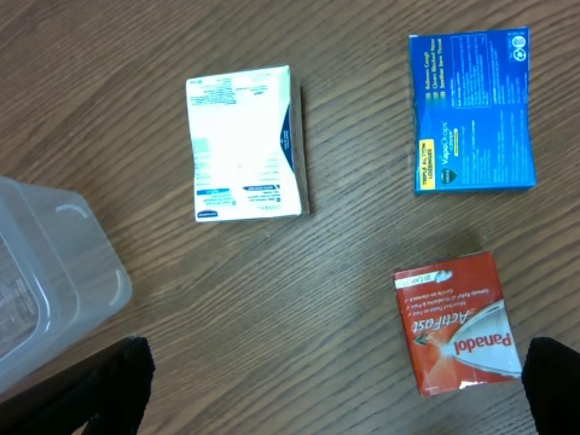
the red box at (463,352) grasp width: 6.9 cm
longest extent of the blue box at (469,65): 11.2 cm
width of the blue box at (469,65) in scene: 7.5 cm
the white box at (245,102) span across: 8.2 cm
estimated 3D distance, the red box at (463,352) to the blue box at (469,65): 19.8 cm
